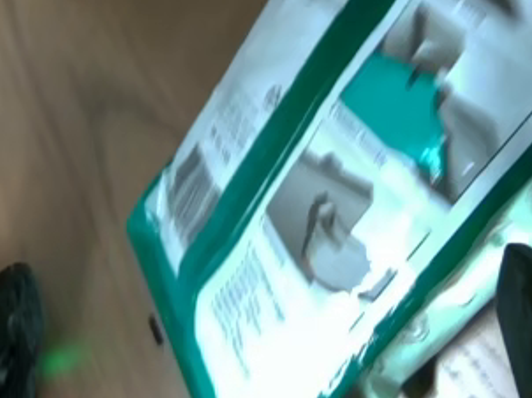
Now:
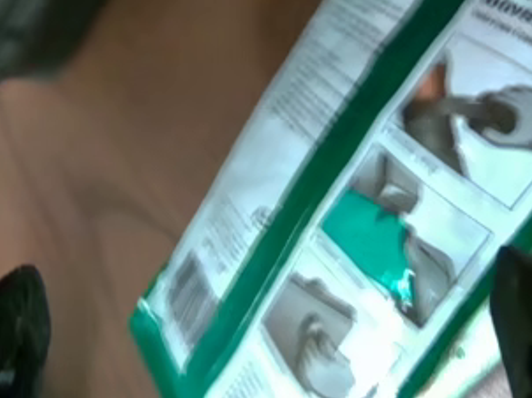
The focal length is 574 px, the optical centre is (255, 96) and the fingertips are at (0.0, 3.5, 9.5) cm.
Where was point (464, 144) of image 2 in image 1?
out of view
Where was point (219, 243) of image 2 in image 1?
[225, 132]
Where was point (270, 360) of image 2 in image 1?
[270, 249]
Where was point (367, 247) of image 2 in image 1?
[393, 116]
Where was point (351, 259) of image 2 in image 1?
[373, 131]
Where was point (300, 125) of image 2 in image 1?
out of view
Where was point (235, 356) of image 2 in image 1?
[235, 250]
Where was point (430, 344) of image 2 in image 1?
[462, 225]
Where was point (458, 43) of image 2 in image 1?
out of view
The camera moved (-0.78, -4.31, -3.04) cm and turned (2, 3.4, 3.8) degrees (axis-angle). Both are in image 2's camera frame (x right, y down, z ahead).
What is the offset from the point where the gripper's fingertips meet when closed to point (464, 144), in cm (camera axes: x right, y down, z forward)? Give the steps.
Same point in image 1: out of view, so can't triangulate
Depth ≈ 18.1 cm
Right of the camera = (x - centre x) * depth / focal length = (464 - 255) * 18.1 / 574 = 6.6 cm
Down from the camera = (y - centre y) * depth / focal length = (144 - 96) * 18.1 / 574 = 1.5 cm
Offset = (right, down, depth) - fingertips = (6.6, 1.5, 18.1) - (0.0, 3.5, 9.5) = (6.6, -2.0, 8.6) cm
Would the fingertips close on that exact spot? no
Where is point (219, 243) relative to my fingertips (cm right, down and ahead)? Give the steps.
Same point in image 1: (225, 132)
Lens distortion: small
Without the rotation = (225, 132) rotated by (-2, -3.4, -3.8) degrees = (194, 155)
Parallax in y = 155 - 243 = -88 px
Pixels from centre = 155 - 96 = 59 px
Depth = (focal length * move down - pixels from centre * move ahead) / parallax = (574 * (-4.31) - 59 * (-3.04)) / (-88) = (-2473.94 - (-179.36)) / (-88) = -2294.58 / (-88) = 26.1 cm
Right of the camera = (x - centre x) * depth / focal length = (219 - 255) * 26.1 / 574 = -1.6 cm
Down from the camera = (y - centre y) * depth / focal length = (243 - 96) * 26.1 / 574 = 6.7 cm
Offset = (right, down, depth) - fingertips = (-1.6, 6.7, 26.1) - (0.0, 3.5, 9.5) = (-1.6, 3.2, 16.6) cm
Would the fingertips close on that exact spot? no
